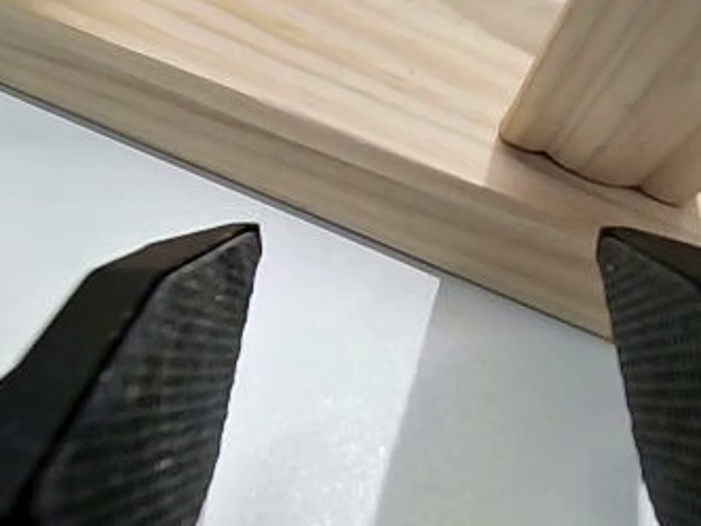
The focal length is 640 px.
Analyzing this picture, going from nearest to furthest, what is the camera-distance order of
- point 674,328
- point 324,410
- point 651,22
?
point 674,328 → point 651,22 → point 324,410

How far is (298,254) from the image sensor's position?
147 millimetres

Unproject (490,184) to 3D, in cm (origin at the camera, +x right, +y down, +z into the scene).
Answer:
(2.8, -1.6, 12.3)

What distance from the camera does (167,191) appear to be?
158 mm

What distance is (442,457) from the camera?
0.388ft

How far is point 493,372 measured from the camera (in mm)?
129

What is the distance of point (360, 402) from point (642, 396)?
0.06 m

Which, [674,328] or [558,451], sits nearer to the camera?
[674,328]

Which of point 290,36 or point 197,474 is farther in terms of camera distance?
point 290,36

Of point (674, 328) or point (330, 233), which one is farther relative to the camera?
point (330, 233)

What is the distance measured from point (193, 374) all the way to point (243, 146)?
7.9cm

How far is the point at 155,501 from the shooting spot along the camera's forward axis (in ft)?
0.24

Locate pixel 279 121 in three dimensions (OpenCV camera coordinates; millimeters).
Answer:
(-15, -30, 137)

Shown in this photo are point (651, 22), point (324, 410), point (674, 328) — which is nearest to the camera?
point (674, 328)

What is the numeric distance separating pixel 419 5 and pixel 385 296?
8.0cm

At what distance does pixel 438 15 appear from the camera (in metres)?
0.16

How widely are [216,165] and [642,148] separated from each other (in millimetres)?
98

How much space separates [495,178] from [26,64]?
0.399 ft

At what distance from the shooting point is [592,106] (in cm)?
11.2

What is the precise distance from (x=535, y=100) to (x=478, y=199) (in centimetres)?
2.2

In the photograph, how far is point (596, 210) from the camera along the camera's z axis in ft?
0.40

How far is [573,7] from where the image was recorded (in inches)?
3.93

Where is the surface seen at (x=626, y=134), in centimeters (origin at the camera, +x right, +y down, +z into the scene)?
(5.1, -2.4, 11.2)
